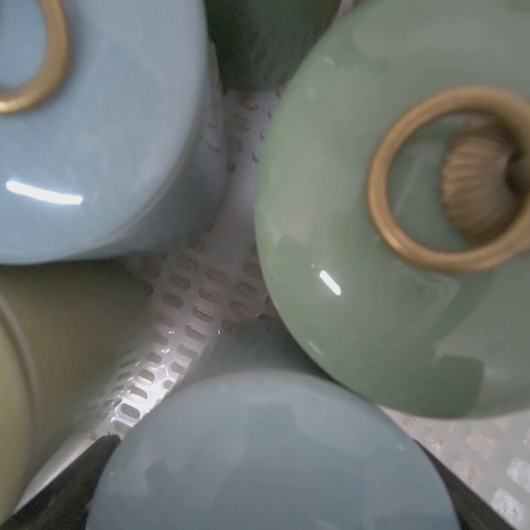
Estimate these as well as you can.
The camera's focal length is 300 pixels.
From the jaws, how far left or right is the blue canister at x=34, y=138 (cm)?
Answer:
Left 4.3 centimetres
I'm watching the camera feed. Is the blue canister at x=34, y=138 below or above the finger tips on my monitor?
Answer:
Above
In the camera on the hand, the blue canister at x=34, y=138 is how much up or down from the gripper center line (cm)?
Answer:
Up 8.5 centimetres
